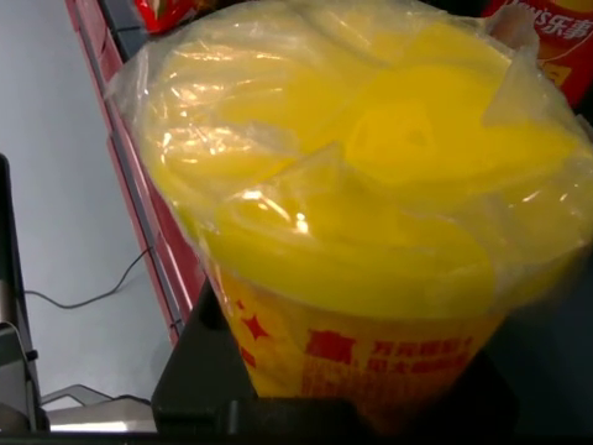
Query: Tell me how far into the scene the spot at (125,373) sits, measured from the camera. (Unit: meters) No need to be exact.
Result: 1.1 meters, roughly.
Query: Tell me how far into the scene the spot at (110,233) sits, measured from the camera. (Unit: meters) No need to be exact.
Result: 1.3 meters, roughly.
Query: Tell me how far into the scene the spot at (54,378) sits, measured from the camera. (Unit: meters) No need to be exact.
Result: 1.1 meters, roughly.
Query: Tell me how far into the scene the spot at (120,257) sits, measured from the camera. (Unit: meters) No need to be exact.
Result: 1.3 meters, roughly.
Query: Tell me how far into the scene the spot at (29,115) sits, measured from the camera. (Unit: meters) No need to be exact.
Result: 1.6 meters, roughly.
